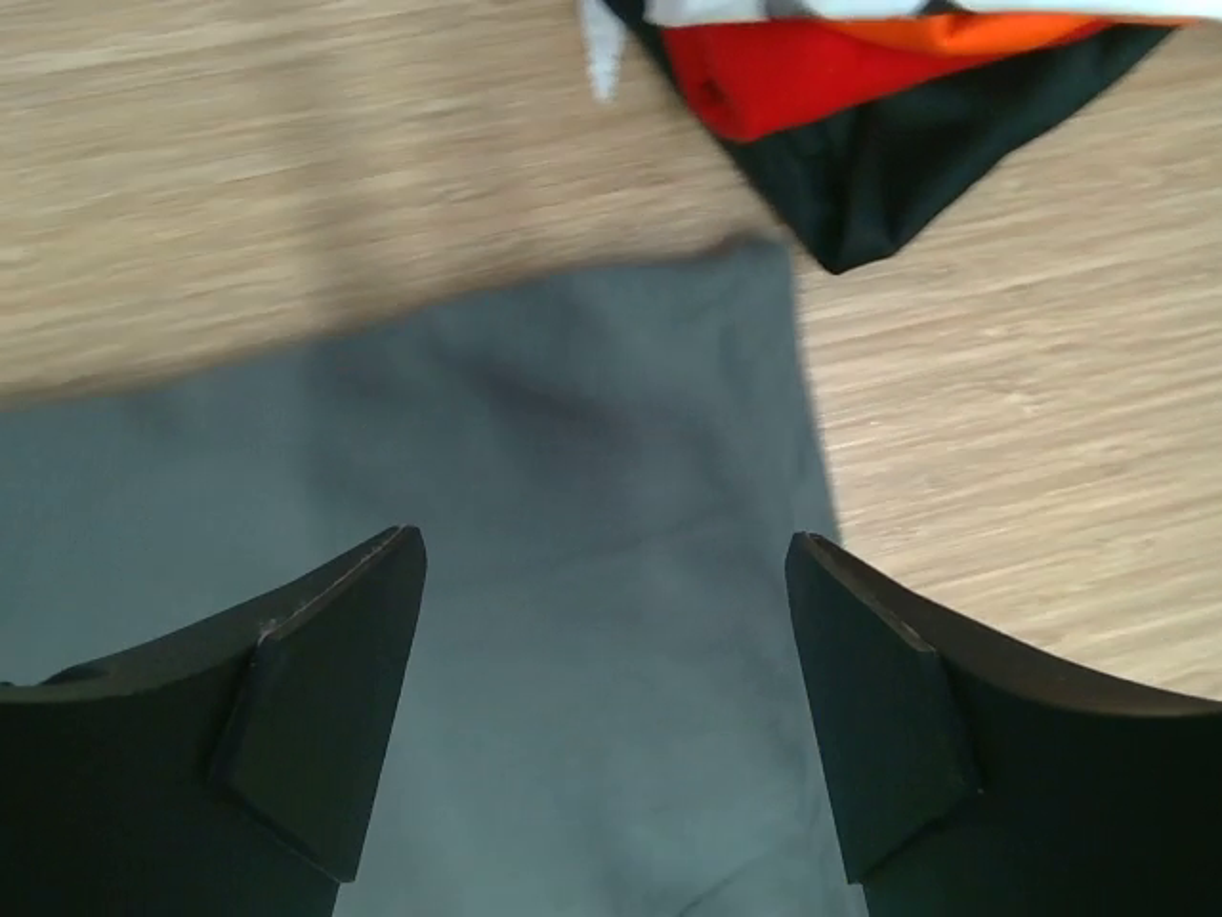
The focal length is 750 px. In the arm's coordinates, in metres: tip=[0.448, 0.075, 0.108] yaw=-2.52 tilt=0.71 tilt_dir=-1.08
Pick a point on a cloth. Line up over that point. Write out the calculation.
Cloth: pixel (592, 440)
Going straight down, the gripper lands at: (574, 468)
Offset right in the image ≈ 0.006 m
Offset up in the image ≈ 0.009 m
Image right, in the arm's axes = (cos(yaw), sin(yaw)) = (cos(-2.52), sin(-2.52)) = (-0.813, -0.582)
Image up, in the arm's axes = (-sin(yaw), cos(yaw)) = (0.582, -0.813)
Move = offset right · image right + offset up · image up = 0.006 · (-0.813, -0.582) + 0.009 · (0.582, -0.813) = (0.000, -0.011) m
Target = tip + move = (0.448, 0.075) + (0.000, -0.011) = (0.448, 0.064) m
Distance to move = √(0.000² + (-0.011)²) = 0.011 m
Lined up before the move (within 0.02 m)? 0.011 < 0.02, so yes
